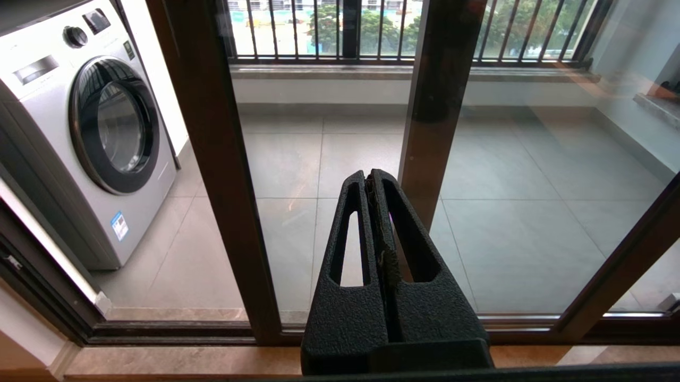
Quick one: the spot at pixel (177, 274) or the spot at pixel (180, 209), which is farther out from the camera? spot at pixel (180, 209)
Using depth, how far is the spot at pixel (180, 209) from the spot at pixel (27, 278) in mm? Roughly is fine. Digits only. 828
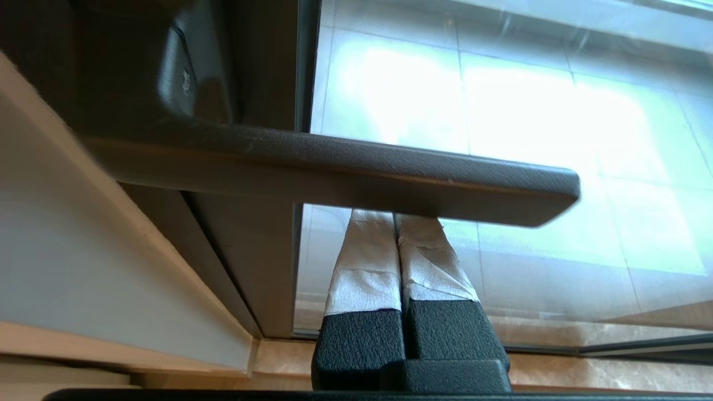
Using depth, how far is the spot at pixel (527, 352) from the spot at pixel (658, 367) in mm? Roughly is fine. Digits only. 446
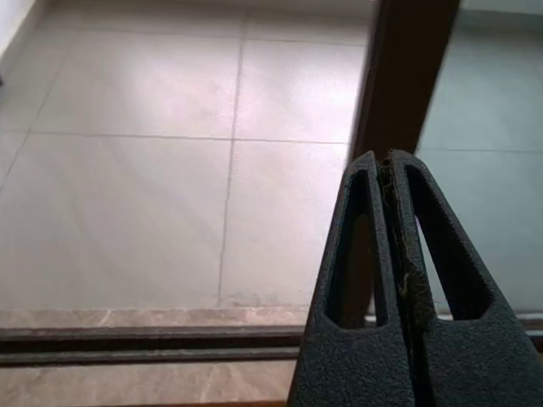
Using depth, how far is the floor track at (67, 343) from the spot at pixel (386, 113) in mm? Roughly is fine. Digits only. 929
